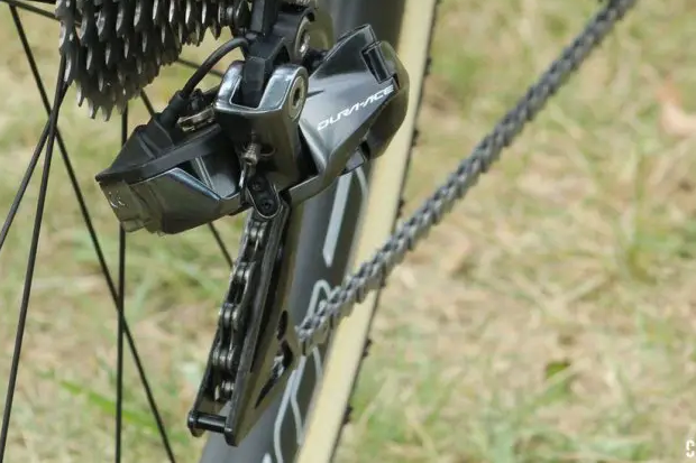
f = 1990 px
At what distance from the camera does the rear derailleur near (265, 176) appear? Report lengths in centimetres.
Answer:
65.4
